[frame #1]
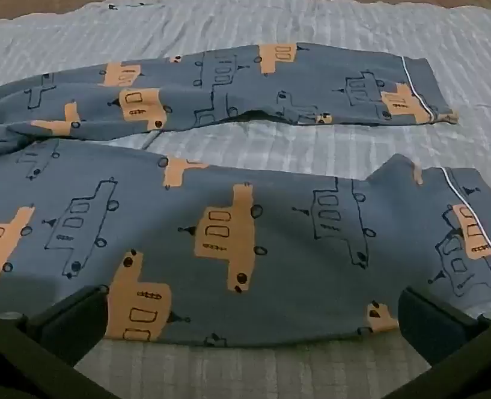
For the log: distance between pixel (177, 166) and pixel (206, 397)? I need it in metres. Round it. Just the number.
0.20
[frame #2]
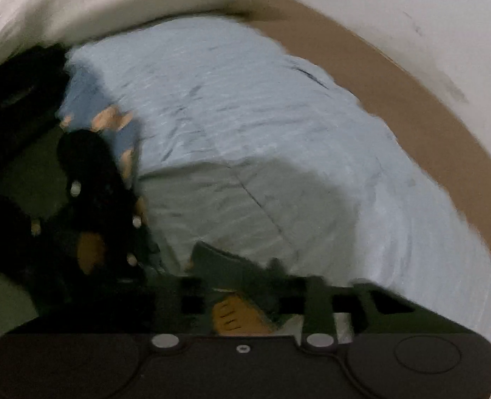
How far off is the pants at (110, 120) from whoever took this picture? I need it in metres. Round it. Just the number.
0.31
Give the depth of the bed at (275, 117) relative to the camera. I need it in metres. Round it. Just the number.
0.41
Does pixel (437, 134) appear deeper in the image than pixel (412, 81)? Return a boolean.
False
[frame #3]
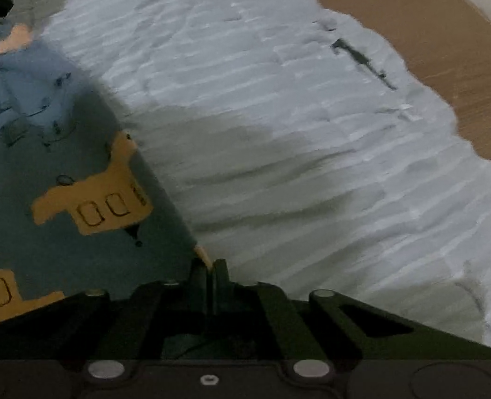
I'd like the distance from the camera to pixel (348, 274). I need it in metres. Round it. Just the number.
0.18
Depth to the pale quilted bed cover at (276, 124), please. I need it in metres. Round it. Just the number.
0.24
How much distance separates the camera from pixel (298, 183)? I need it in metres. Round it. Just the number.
0.21
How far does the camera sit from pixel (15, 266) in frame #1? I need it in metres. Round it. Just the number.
0.29
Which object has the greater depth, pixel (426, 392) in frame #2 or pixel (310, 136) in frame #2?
pixel (310, 136) in frame #2
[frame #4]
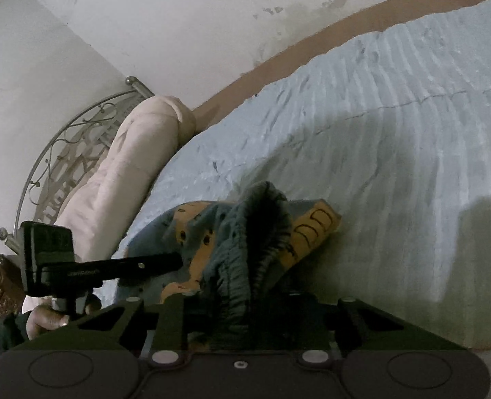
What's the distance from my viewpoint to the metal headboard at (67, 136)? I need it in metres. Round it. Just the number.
1.37
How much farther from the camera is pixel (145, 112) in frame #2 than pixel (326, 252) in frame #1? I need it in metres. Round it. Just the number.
0.07
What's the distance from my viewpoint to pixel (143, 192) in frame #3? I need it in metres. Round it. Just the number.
0.18
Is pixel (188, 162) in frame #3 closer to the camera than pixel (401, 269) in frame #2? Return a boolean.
True
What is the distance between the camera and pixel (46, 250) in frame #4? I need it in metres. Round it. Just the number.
0.22
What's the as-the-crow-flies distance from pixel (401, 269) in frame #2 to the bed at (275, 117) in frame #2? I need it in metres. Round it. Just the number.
0.30
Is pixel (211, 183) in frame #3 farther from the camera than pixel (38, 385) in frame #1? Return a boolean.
True
